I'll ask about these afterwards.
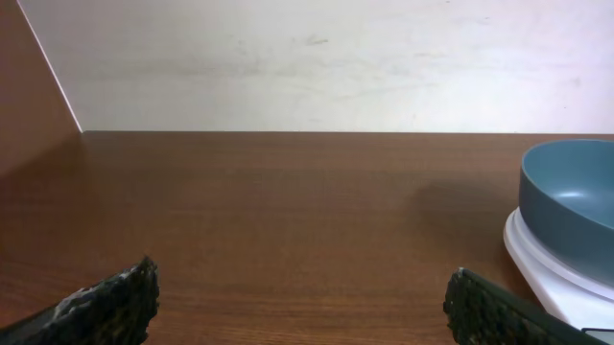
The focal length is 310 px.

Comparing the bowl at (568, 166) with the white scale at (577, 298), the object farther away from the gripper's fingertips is the bowl.
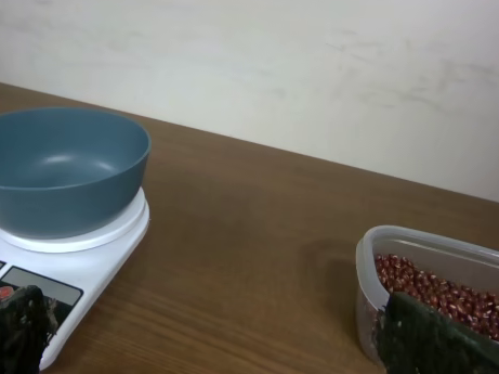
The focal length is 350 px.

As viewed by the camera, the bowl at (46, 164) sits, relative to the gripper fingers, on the left.
